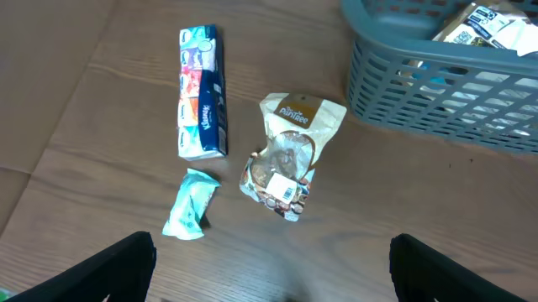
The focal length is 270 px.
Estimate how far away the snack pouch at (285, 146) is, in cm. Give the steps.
Actual span ≈ 20.5 cm
Edges: (261, 202), (308, 96)
Apparent span = √((308 − 261)² + (202 − 96)²) = 116 px
Depth = focal length × actual span / apparent span = 270 × 20.5 / 116 = 47.7 cm
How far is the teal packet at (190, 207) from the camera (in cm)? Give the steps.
Actual span ≈ 11.5 cm
Edges: (180, 238), (202, 173)
Apparent span = √((202 − 180)² + (238 − 173)²) = 69 px
Depth = focal length × actual span / apparent span = 270 × 11.5 / 69 = 45.0 cm
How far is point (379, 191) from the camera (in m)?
0.473
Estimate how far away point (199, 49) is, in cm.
51.8
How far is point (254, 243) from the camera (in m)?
0.471
